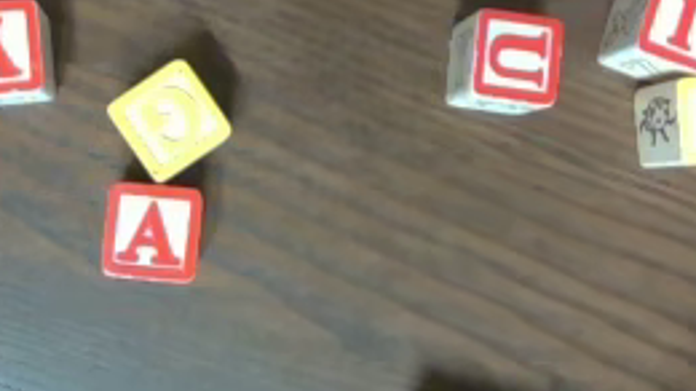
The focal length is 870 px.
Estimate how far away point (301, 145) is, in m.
0.317
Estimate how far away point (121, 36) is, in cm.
31.2
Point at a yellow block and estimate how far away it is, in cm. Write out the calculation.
Pixel: (167, 116)
Edge pixels: (142, 80), (197, 160)
Apparent span = sqrt((197 - 142)^2 + (160 - 80)^2) = 97 px
Physical span: about 3.1 cm
Depth = focal length * physical span / apparent span = 870 * 3.1 / 97 = 27.8 cm
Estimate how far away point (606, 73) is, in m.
0.329
